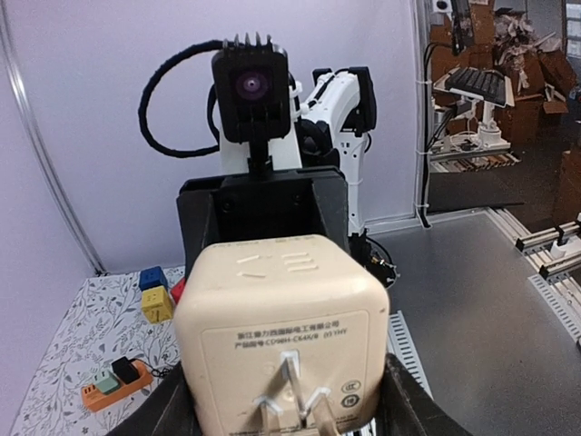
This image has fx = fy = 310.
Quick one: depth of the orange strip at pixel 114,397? About 46.8 centimetres from the camera.
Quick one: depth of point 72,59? About 58.3 centimetres from the camera.
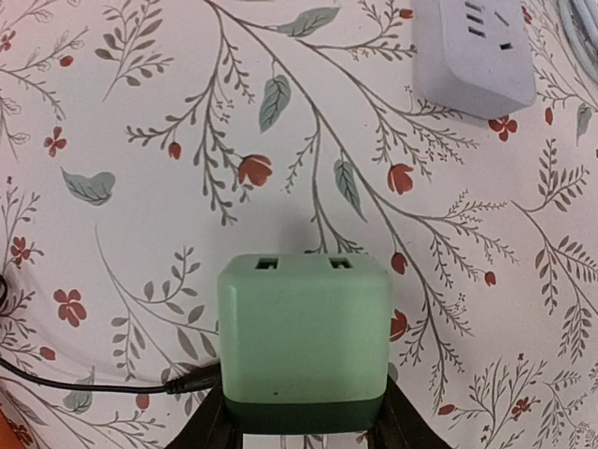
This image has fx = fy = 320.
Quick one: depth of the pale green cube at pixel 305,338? About 6.7 centimetres from the camera.
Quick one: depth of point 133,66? About 10.6 centimetres from the camera.
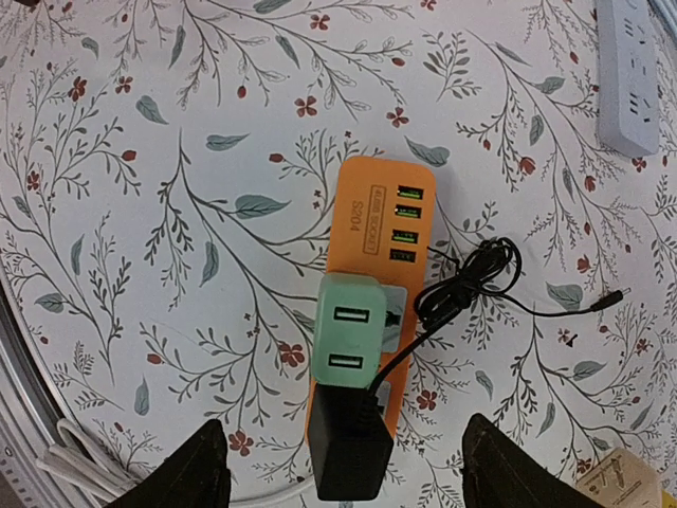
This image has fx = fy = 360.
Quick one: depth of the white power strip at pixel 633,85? About 17.5 centimetres from the camera.
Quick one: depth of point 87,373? About 20.6 centimetres from the camera.
